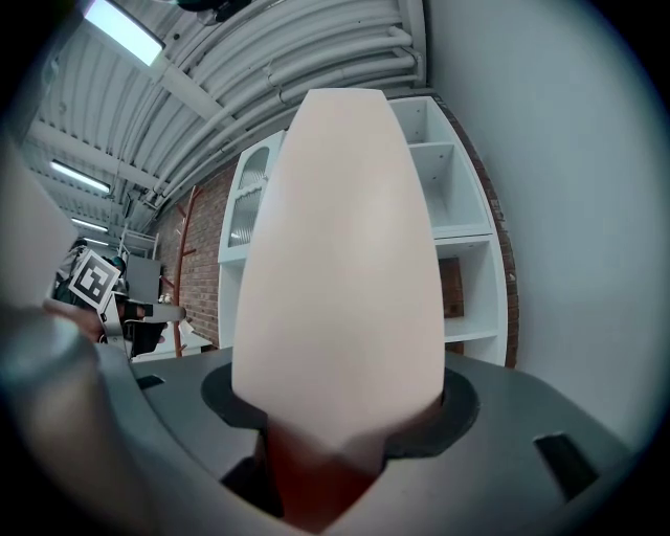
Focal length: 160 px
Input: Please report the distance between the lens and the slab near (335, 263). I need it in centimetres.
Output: Approximately 5.5 cm
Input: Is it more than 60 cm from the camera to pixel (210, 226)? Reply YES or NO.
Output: YES
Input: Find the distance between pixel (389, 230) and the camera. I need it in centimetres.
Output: Approximately 5.7 cm
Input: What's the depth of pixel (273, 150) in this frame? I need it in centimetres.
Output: Approximately 60.0 cm
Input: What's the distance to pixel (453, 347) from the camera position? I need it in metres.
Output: Approximately 0.509 m
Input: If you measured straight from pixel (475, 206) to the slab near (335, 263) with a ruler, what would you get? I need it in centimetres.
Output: Approximately 51.5 cm
